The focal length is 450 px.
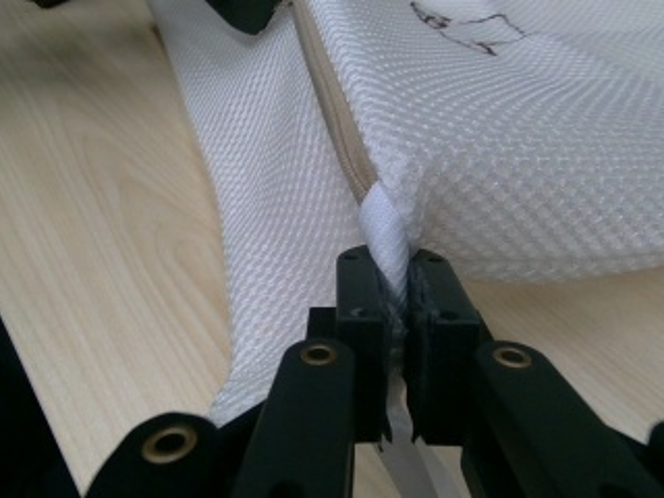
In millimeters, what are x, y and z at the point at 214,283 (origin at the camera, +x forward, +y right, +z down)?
(178, -46, 13)

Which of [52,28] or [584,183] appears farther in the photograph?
[52,28]

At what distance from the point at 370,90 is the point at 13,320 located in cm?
16.6

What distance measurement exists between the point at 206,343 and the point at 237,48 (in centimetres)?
13.6

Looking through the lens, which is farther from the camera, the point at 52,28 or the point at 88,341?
the point at 52,28

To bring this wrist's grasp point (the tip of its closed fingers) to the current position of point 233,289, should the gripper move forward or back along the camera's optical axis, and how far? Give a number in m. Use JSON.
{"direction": "forward", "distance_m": 0.050}

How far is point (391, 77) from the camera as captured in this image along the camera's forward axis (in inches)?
5.12

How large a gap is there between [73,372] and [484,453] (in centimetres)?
15.4

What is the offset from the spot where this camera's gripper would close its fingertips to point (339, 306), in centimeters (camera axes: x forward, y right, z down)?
(-3.6, -1.1, 0.3)

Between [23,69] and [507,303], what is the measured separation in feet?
1.000

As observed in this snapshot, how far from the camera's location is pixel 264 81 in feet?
0.641

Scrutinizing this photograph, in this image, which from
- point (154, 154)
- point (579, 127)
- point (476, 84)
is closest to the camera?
point (579, 127)

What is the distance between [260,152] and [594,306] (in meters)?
0.137

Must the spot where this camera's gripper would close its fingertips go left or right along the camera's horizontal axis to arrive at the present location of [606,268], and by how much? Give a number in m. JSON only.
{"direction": "right", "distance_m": 0.064}

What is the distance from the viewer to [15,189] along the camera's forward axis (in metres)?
0.221

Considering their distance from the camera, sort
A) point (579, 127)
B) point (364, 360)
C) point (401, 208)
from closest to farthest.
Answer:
1. point (364, 360)
2. point (401, 208)
3. point (579, 127)

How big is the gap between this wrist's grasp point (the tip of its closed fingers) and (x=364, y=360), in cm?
4.1

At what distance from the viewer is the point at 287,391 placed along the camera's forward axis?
0.061 meters

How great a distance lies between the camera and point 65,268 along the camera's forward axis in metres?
0.192

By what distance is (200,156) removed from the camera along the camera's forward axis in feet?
0.712

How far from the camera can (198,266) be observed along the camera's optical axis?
7.21 inches

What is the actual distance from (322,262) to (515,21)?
0.189 metres

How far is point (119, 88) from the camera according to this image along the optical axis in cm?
25.5

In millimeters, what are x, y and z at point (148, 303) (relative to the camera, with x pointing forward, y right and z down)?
(177, -71, 21)

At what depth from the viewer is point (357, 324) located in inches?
2.87

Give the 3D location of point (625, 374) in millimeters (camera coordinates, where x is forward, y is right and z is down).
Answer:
(140, 93, 40)

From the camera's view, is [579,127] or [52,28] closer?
[579,127]
